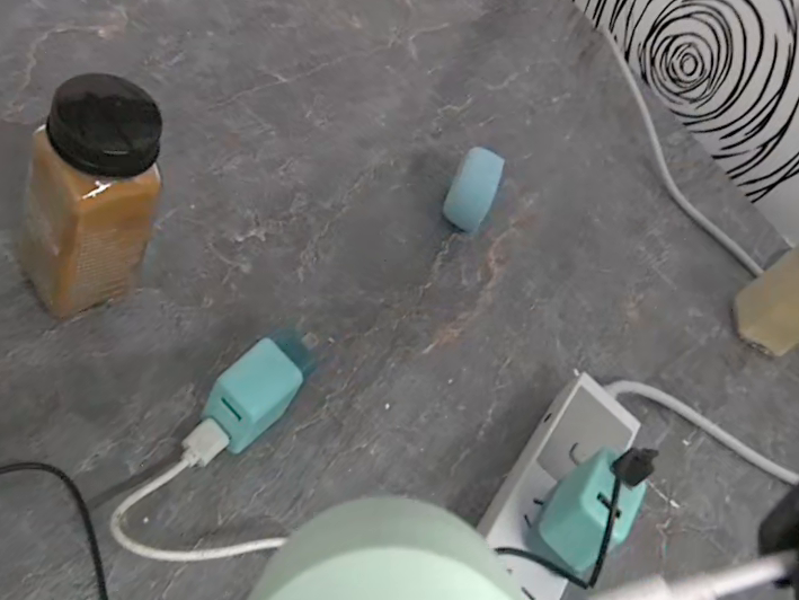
[request] open gripper how much for the jar at <92, 186> in inches?
[reply] 2.1 in.
[request] wondering how long the jar at <92, 186> is
I need it in inches.
[reply] 4.2 in.
